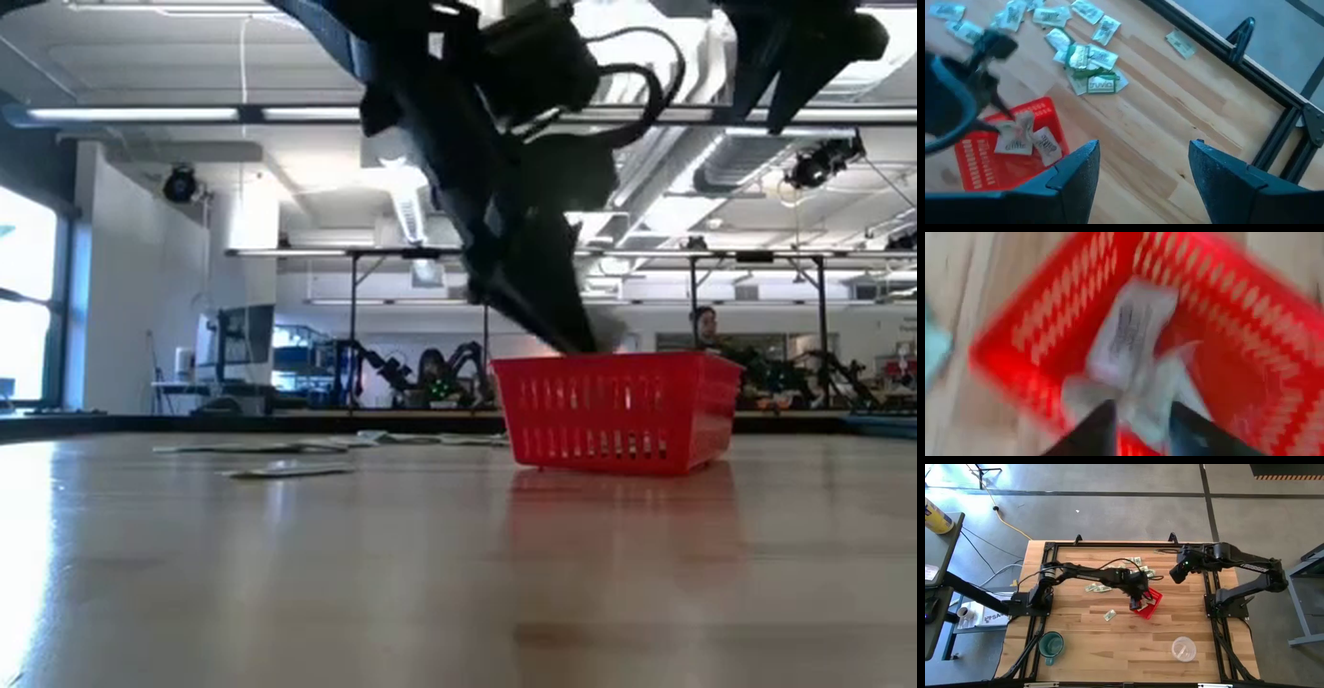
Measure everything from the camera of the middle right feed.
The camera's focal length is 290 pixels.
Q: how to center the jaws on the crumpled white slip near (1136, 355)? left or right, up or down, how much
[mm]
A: 1 millimeter to the left, 2 millimeters up
